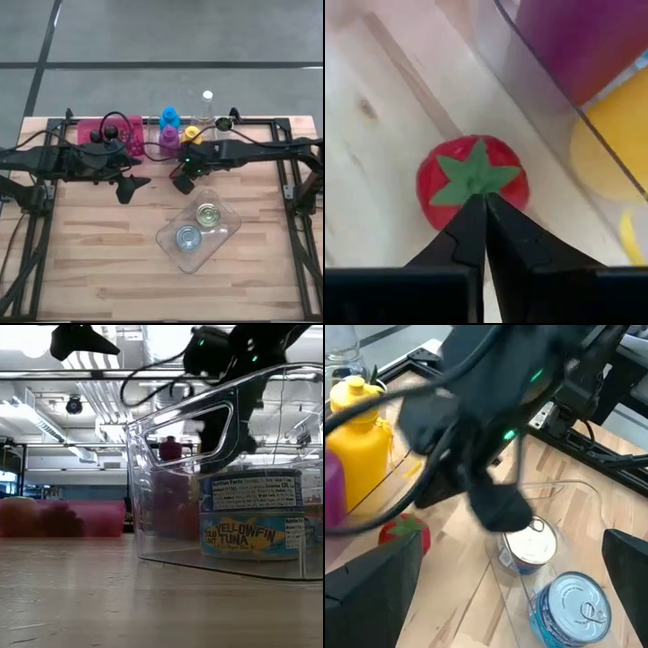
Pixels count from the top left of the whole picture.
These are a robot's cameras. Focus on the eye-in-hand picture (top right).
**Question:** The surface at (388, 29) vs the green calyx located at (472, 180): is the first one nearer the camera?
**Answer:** No

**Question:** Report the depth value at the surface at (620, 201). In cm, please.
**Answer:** Roughly 21.5 centimeters

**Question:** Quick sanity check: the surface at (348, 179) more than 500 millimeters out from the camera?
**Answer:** No

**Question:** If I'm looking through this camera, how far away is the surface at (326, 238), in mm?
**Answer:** Roughly 198 millimeters

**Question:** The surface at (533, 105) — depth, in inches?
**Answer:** Roughly 8.7 inches

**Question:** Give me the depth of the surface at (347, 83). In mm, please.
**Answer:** Roughly 215 millimeters

